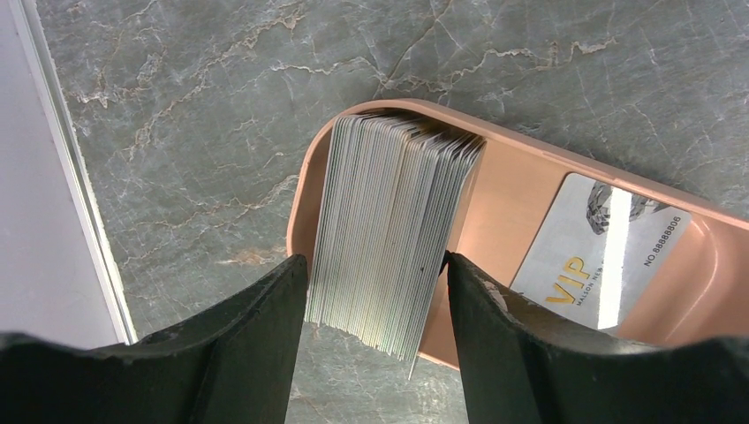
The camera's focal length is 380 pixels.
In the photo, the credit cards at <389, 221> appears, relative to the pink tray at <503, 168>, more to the left.
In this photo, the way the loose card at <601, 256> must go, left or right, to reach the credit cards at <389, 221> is left.
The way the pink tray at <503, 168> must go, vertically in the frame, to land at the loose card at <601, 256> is down.
